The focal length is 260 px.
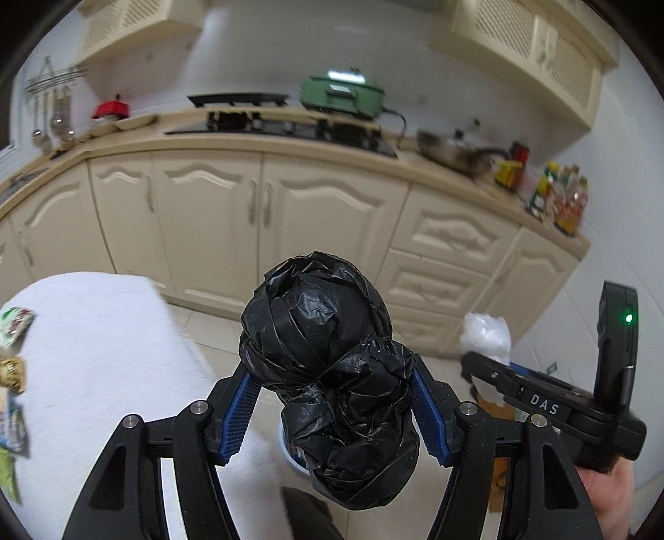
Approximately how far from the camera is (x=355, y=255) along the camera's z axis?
91.7 centimetres

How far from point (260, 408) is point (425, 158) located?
109.6 centimetres

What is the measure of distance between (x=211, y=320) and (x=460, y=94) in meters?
1.604

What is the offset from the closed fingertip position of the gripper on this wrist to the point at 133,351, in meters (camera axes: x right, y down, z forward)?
(-0.197, 0.018, 0.069)

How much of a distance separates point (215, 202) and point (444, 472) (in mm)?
1293

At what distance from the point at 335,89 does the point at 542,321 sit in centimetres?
134.4

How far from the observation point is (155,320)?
23.0 cm

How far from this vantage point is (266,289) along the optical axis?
0.355 feet

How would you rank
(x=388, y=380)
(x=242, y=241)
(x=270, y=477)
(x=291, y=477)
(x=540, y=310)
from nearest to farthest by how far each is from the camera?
(x=388, y=380) → (x=270, y=477) → (x=291, y=477) → (x=242, y=241) → (x=540, y=310)

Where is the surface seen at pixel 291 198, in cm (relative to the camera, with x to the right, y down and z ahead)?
(-13.9, -30.6, 78.1)

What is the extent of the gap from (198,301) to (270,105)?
881 mm

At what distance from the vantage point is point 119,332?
210 mm

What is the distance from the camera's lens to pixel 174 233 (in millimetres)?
865

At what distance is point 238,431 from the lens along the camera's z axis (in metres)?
0.080

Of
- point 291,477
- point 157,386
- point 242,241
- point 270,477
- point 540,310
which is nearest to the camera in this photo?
point 270,477

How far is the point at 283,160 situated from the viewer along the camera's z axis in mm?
696

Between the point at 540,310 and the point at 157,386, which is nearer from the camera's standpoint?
the point at 157,386

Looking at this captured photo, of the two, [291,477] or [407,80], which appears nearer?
[291,477]

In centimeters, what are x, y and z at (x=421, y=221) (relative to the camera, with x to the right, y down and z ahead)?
(27.5, -24.5, 81.0)

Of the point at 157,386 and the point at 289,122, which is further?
the point at 289,122

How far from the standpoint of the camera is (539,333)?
105.1cm

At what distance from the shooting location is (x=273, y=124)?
729 mm

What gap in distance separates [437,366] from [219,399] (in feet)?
4.121

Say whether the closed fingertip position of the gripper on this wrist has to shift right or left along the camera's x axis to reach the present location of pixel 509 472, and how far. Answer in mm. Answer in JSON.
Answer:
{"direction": "right", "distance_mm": 56}

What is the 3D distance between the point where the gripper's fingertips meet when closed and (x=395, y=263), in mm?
842

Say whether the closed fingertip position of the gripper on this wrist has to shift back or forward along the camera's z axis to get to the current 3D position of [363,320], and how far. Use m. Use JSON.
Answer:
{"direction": "back", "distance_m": 0.024}

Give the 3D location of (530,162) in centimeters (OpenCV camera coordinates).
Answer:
(110.8, -76.5, 107.1)
